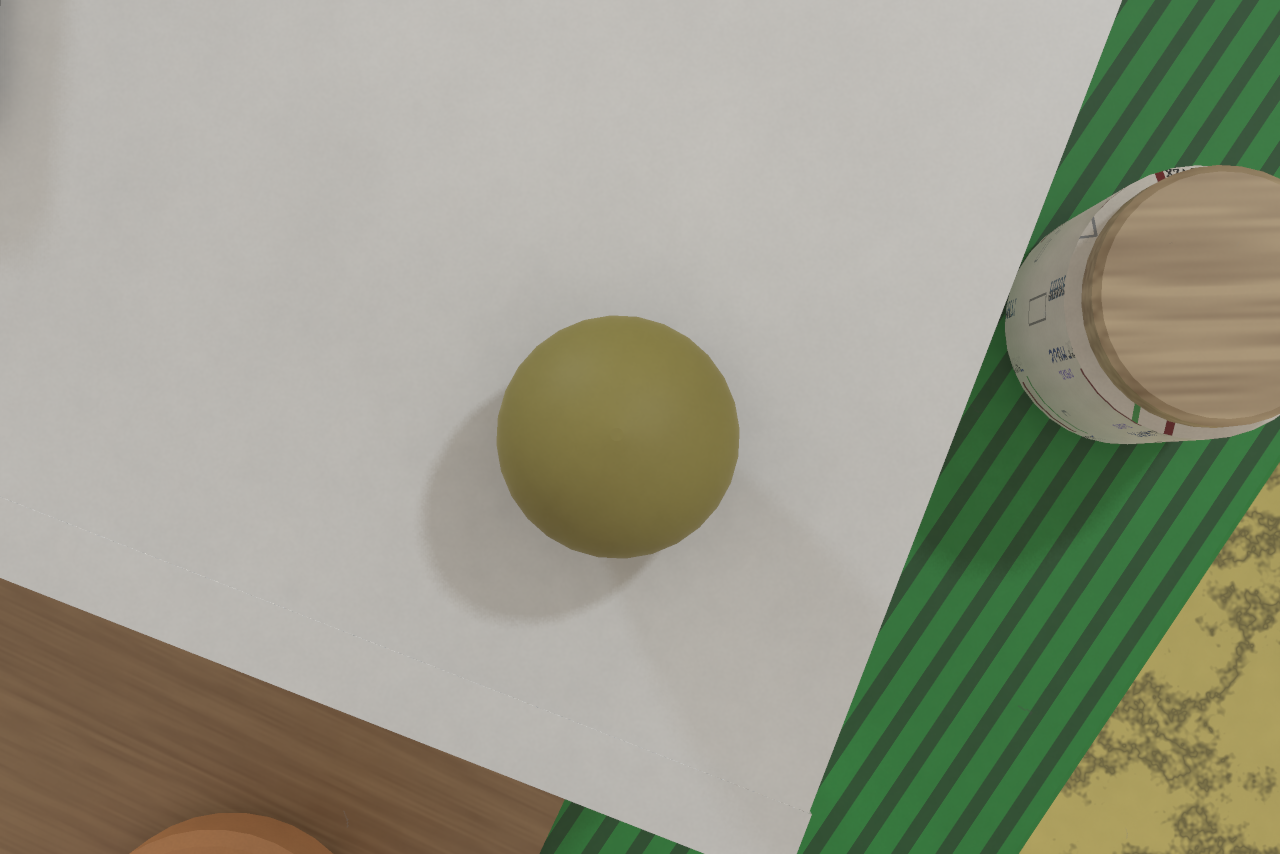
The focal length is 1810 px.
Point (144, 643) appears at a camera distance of 569 millimetres.
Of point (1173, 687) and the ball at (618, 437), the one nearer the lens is the ball at (618, 437).
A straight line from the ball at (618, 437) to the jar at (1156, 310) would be 237 millimetres long.
